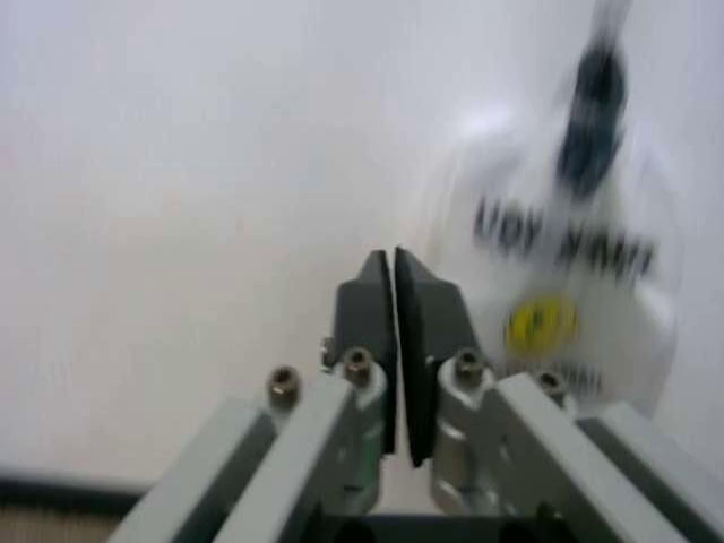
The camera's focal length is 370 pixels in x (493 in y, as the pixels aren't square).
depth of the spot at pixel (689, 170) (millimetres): 473
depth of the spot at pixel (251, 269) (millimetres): 468
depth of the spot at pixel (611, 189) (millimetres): 436
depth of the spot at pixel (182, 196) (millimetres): 437
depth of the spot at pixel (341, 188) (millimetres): 447
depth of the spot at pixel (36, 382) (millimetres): 490
